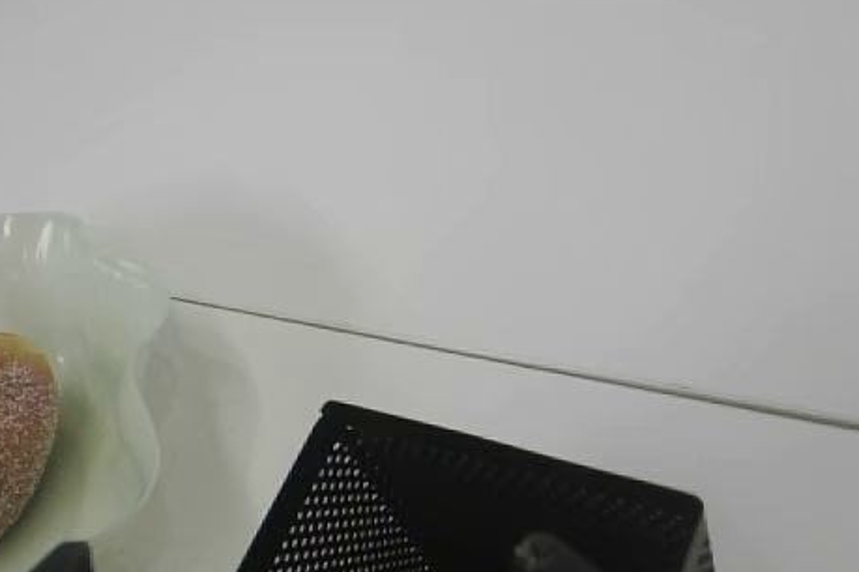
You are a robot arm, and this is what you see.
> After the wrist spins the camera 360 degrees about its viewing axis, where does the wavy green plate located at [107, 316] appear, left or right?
Left.
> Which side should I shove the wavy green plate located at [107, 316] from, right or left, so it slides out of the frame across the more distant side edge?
Left.
